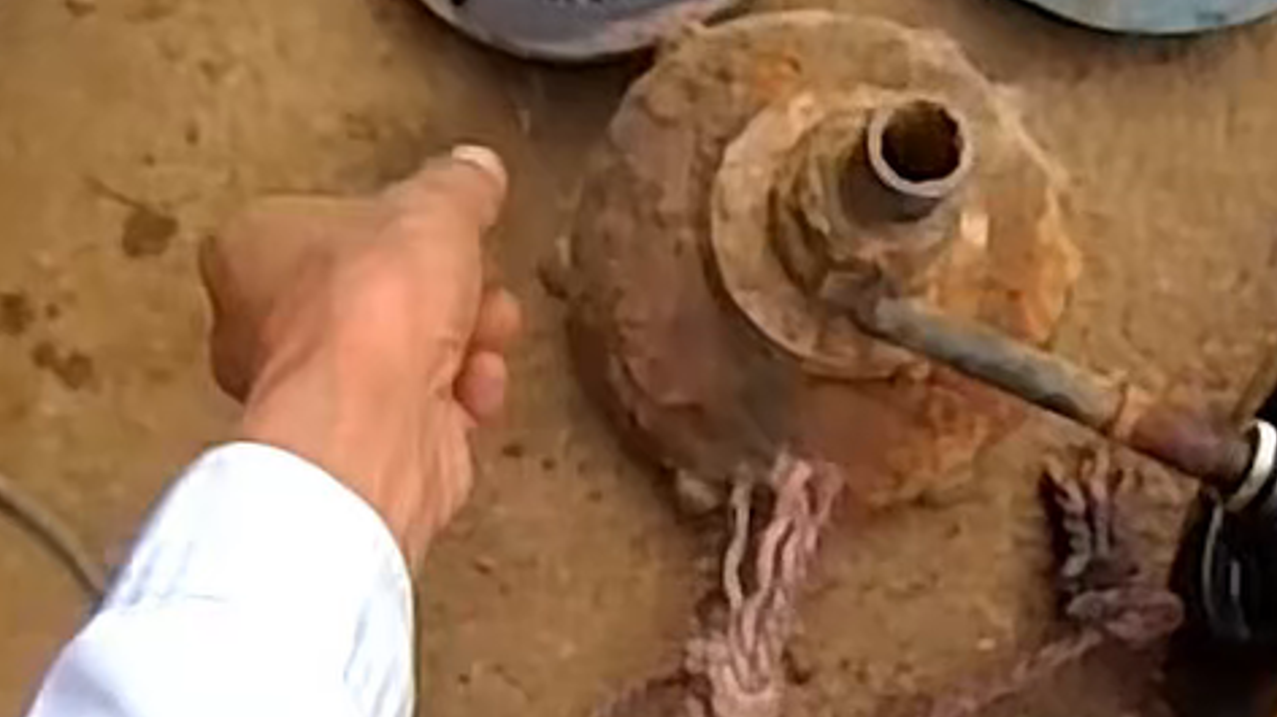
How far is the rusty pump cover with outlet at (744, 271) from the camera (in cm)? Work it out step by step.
Edge pixels: (557, 271), (1081, 271)
True size ≈ 14.4 cm
Size in the image = 1081 − 557 = 524 px
Focal length ≈ 1890 px
Depth = focal length × true size / size in the image = 1890 × 14.4 / 524 = 51.9 cm
